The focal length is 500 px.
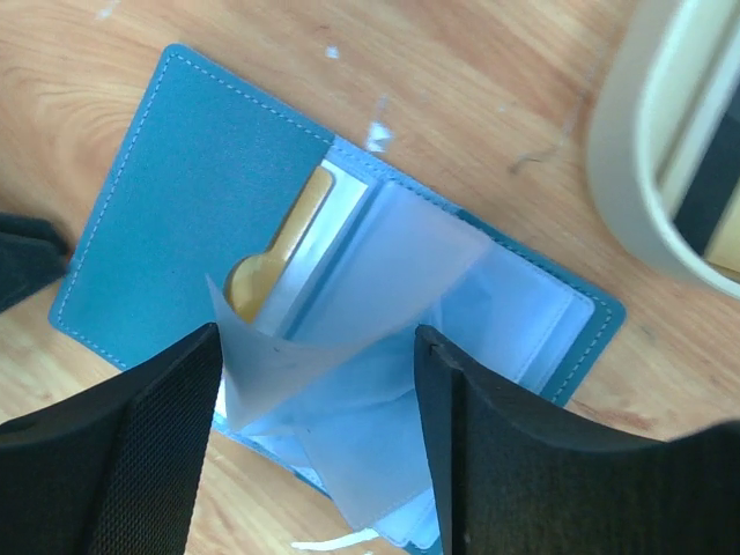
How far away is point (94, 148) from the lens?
6.25 inches

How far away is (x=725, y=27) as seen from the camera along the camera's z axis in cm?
13.5

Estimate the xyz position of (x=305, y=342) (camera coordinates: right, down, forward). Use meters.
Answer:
(-0.021, 0.021, 0.158)

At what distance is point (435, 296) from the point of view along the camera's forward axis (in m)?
0.152

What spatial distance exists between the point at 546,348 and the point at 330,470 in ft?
0.256

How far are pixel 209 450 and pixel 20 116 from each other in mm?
131

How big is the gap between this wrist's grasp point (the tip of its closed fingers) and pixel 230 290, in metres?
0.035

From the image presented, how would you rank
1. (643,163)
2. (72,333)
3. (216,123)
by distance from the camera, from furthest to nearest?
(72,333), (216,123), (643,163)

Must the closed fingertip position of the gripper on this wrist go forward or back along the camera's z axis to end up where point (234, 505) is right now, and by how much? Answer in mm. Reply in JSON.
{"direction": "forward", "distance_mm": 26}

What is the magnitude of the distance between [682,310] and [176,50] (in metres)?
0.169

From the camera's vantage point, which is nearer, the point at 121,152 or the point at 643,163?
the point at 643,163

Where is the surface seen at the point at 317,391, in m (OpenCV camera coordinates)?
(-0.017, 0.035, 0.154)

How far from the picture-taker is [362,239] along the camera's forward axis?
154 mm

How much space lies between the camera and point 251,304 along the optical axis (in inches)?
6.25

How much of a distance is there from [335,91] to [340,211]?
36 mm

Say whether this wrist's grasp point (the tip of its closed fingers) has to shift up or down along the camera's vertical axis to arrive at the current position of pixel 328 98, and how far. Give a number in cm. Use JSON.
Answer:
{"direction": "up", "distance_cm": 7.3}

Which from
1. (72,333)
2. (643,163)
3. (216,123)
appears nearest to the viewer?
(643,163)

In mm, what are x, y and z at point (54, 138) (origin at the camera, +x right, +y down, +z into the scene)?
(-106, -47, 159)

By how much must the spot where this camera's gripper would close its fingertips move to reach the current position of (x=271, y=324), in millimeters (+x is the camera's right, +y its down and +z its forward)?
(-17, -3, 11)

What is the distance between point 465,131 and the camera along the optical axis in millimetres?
150

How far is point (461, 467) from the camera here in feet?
0.310

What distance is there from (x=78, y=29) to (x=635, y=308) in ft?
0.643

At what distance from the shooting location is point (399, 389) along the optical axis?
156 millimetres

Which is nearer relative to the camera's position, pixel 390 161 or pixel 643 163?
pixel 643 163

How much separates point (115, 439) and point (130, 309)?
0.098m

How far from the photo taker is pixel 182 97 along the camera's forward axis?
0.475ft

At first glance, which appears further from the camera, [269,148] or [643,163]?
[269,148]
